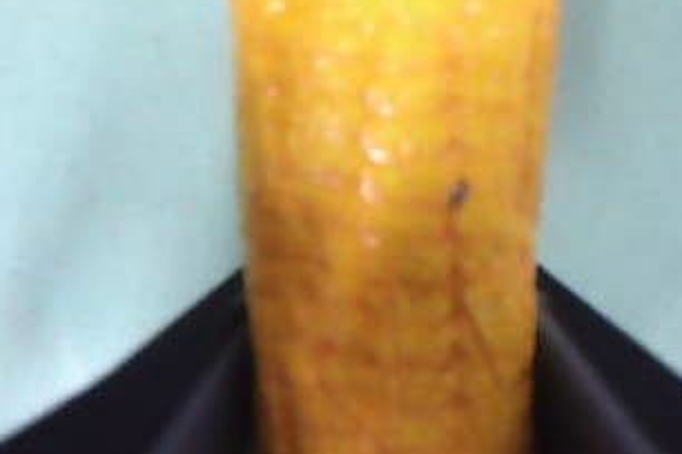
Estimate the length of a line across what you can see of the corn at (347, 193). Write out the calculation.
Actual size ~ 3.0 cm
Opposite edges: (244, 193), (538, 193)
Apparent size = 538 - 244 = 294 px
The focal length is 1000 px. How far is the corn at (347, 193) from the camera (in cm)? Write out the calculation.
Depth = focal length * actual size / apparent size = 1000 * 3.0 / 294 = 10.2 cm
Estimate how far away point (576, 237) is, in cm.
15.1
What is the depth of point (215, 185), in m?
0.148
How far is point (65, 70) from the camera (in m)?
0.146
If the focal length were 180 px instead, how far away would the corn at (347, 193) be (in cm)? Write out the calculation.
Depth = focal length * actual size / apparent size = 180 * 3.0 / 294 = 1.8 cm
